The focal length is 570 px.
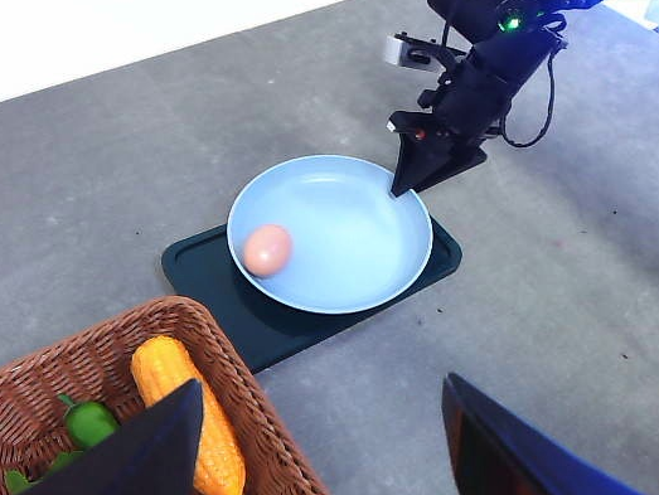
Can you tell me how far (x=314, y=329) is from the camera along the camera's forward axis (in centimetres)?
52.4

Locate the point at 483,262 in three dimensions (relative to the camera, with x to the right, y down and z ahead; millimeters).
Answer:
(159, 16, 593)

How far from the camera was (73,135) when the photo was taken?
0.691 m

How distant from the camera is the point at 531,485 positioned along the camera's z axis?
8.3 centimetres

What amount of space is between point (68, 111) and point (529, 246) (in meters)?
0.575

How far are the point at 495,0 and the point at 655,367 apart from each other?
351mm

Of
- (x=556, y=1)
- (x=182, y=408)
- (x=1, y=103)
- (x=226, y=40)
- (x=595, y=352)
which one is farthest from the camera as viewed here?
(x=226, y=40)

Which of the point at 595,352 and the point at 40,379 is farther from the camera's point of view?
the point at 595,352

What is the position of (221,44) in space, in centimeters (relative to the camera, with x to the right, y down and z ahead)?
(-15.7, -29.4, 83.6)

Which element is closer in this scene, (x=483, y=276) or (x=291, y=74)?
(x=483, y=276)

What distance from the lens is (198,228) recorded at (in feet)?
1.983

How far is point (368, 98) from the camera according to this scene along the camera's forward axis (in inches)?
30.26

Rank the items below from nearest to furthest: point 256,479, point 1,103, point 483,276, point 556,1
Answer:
point 256,479
point 556,1
point 483,276
point 1,103

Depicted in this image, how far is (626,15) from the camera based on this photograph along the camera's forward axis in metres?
0.956

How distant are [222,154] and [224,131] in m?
0.042

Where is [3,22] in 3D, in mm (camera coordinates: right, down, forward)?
(-379, -262, 672)

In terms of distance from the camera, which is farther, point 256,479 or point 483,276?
point 483,276

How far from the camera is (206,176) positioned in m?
0.657

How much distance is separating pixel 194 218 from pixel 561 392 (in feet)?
1.303

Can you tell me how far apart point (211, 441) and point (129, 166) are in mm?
379

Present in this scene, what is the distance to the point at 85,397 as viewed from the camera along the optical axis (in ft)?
1.490

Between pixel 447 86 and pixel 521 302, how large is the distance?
0.220 meters

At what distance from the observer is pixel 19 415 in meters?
0.430
